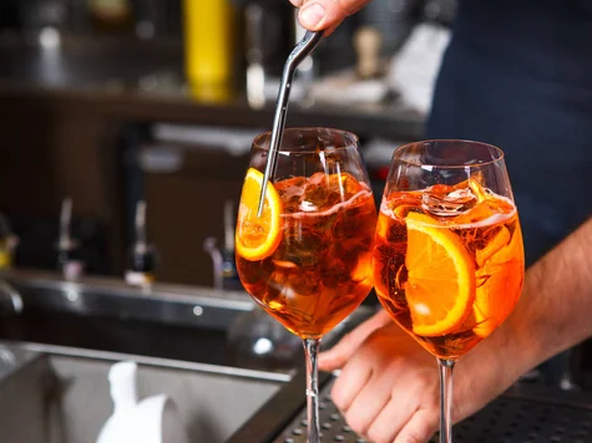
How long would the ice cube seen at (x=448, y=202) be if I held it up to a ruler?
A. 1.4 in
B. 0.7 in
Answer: A
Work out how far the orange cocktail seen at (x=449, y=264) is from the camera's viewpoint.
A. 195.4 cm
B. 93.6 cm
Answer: B
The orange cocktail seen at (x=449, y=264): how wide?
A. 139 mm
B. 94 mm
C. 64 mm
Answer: B
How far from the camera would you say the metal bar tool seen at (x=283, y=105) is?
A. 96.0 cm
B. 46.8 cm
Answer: A
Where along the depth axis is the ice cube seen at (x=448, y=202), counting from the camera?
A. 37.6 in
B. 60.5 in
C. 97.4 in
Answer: A
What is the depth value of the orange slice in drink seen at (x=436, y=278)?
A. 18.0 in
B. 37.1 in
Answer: B
